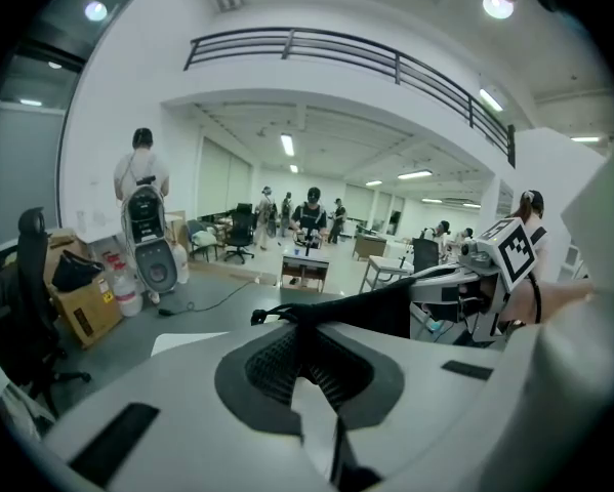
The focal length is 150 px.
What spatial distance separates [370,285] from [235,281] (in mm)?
1882

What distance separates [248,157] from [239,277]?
176.98 inches

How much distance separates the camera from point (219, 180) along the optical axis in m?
3.706

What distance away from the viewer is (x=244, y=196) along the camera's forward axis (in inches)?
211.77

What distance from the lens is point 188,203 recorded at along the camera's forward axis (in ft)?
8.072

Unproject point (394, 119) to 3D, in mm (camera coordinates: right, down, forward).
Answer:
(1120, -1599, 1471)

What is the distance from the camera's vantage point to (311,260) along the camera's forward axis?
74.51 inches

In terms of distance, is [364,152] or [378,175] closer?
[364,152]

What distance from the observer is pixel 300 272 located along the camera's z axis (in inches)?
83.76

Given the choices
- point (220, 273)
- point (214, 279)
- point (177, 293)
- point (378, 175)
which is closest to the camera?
point (177, 293)

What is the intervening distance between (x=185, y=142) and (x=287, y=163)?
352.3 cm

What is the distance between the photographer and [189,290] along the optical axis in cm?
145.9

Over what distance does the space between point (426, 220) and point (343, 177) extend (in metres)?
3.514

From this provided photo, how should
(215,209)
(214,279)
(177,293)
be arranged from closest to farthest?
1. (177,293)
2. (214,279)
3. (215,209)

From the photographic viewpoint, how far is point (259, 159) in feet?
16.493

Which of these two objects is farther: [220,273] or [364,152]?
[364,152]

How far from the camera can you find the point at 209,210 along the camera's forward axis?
350.8cm

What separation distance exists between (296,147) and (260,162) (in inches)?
76.54

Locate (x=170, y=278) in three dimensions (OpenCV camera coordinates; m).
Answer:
(-1.157, 0.284, 1.044)

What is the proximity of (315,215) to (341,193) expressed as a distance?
3.552 meters

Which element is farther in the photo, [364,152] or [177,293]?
[364,152]

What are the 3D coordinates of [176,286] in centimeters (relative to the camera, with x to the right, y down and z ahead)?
(-152.0, 48.7, 145.8)

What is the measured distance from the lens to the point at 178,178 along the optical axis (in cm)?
207.4
